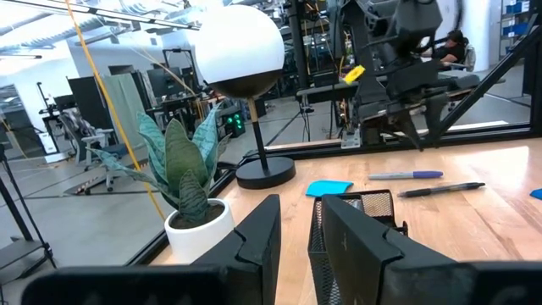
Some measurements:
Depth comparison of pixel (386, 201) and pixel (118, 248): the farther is pixel (118, 248).
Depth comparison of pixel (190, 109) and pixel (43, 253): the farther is pixel (190, 109).
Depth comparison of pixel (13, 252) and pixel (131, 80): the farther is pixel (131, 80).
